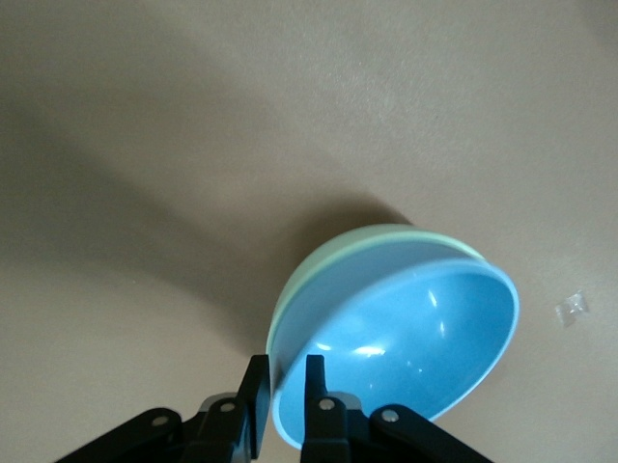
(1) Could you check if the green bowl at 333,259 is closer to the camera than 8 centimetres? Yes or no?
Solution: no
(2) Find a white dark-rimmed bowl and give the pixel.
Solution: This image doesn't seem to have a white dark-rimmed bowl in it.
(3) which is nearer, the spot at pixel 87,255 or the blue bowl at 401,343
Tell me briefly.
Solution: Looks like the spot at pixel 87,255.
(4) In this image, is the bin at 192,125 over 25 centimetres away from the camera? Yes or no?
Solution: The camera can't see the bin from here.
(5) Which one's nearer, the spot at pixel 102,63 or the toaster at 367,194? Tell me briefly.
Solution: I can't spot any toaster.
